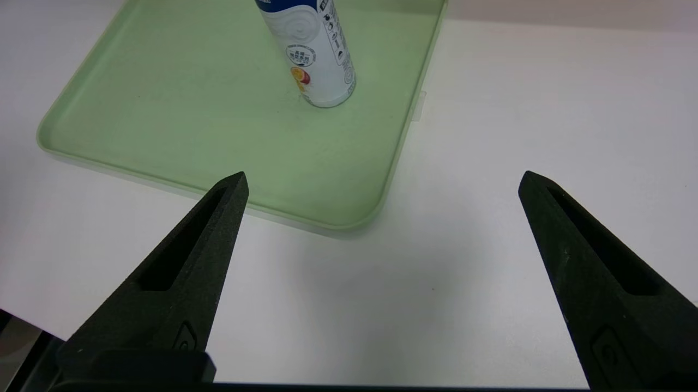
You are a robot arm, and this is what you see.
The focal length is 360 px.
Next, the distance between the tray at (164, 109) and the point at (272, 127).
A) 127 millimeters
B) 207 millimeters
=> A
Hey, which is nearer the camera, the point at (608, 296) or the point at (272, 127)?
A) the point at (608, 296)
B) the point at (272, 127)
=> A
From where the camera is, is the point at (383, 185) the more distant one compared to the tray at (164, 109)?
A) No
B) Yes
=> A
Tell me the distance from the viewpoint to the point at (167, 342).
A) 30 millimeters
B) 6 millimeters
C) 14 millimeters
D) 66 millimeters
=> D
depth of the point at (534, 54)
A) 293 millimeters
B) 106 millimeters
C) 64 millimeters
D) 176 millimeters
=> A
